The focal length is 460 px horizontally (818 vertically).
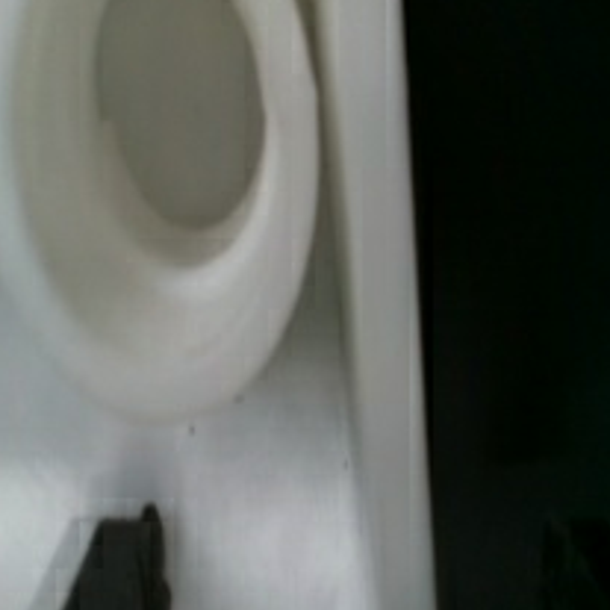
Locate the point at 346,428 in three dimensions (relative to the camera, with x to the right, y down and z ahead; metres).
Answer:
(0.007, 0.012, 0.083)

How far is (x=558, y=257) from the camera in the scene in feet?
0.270

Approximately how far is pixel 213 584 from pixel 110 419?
0.083 feet

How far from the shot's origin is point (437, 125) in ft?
0.250

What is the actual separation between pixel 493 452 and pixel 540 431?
1.0cm

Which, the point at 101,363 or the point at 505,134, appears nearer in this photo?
the point at 101,363

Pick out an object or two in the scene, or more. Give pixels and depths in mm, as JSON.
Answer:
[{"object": "round socket", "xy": [169, 187], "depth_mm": 73}]

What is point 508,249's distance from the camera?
81 mm

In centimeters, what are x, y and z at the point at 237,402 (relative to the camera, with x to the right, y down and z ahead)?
(-1.2, 0.9, 8.1)

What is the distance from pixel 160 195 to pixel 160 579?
3.9cm

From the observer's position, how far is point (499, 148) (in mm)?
78

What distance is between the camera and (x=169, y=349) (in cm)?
5.6

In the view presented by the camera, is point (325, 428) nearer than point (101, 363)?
No

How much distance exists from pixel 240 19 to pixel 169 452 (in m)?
0.042

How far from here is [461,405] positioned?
0.082 meters

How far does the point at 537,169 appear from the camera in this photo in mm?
79

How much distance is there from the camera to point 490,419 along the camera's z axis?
8.5 cm
